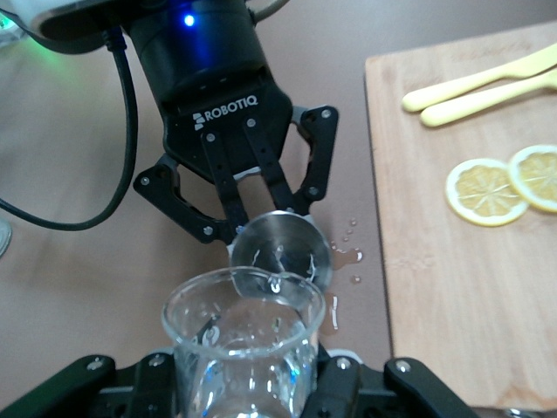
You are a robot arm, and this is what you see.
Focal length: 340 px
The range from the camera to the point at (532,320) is 8.4 inches.
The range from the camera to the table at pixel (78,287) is 13.7 inches.
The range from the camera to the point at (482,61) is 12.7 inches.
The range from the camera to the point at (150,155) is 16.3 inches.
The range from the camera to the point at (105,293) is 13.2 inches.
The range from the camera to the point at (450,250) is 9.7 inches.
